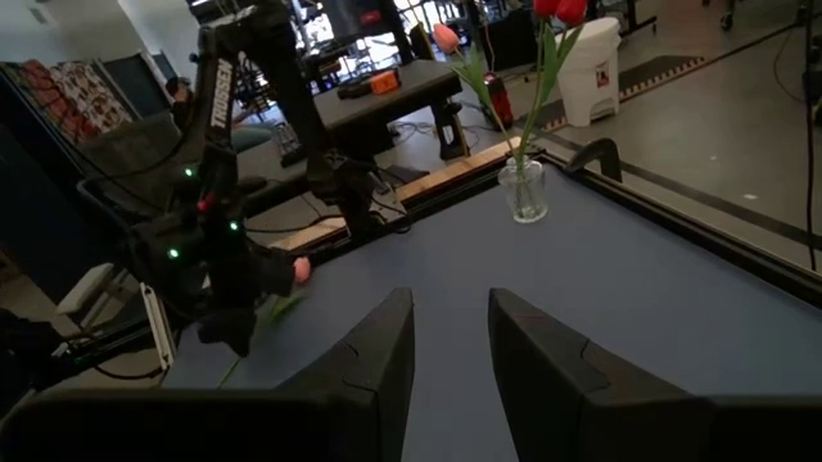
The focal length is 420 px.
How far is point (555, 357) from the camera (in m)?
0.069
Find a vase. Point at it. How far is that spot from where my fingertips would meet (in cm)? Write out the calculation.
Where the fingertips would meet: at (455, 304), depth: about 10.9 cm
Vase: at (520, 181), depth: about 62.6 cm
Ahead = object depth - fingertip depth = 62.6 - 10.9 = 51.7 cm
Right of the fingertips: about 14.9 cm
Down from the fingertips: about -9.6 cm
Straight-line distance = sqrt(ahead^2 + right^2 + down^2) = sqrt(51.7^2 + 14.9^2 + (-9.6)^2) = 54.7 cm
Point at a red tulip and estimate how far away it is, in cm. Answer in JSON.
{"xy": [446, 39], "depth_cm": 63.4}
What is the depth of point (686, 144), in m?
2.330
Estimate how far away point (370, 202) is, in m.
0.760
